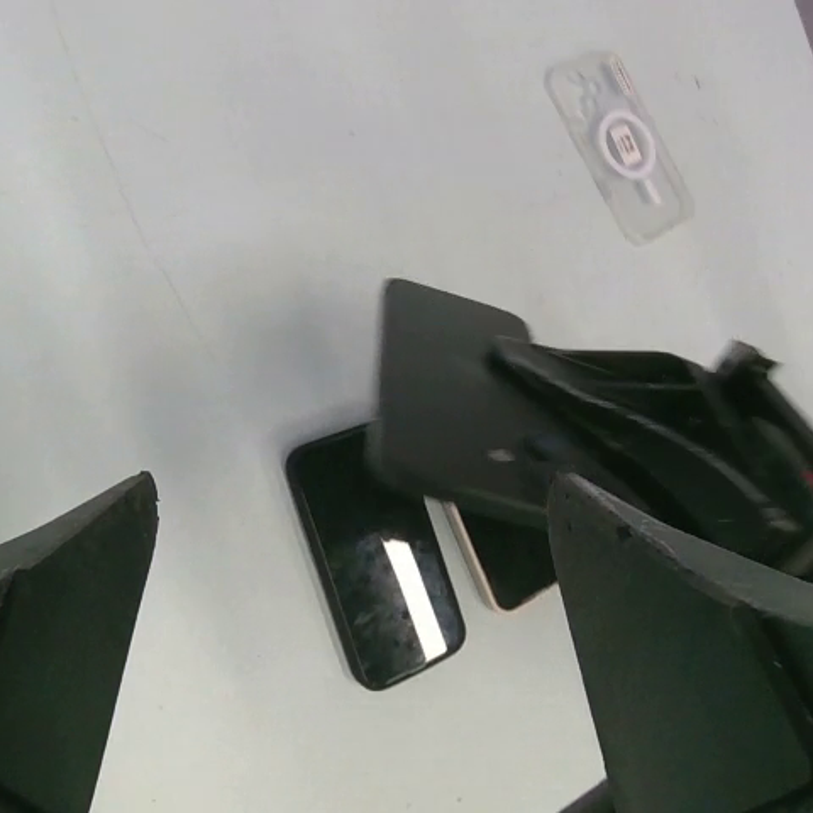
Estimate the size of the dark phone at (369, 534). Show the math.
Real span ≈ 15.0 cm
Edges: (336, 433), (416, 673)
Apparent span = √((416 - 336)² + (673 - 433)²) = 253 px
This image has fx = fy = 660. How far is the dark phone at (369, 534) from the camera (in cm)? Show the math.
Depth = focal length · real span / apparent span = 660 · 15.0 / 253 = 39.1 cm
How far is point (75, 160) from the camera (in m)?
0.367
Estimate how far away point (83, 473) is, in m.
0.348
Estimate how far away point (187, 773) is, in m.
0.348
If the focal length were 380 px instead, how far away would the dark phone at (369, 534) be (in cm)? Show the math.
Depth = focal length · real span / apparent span = 380 · 15.0 / 253 = 22.5 cm
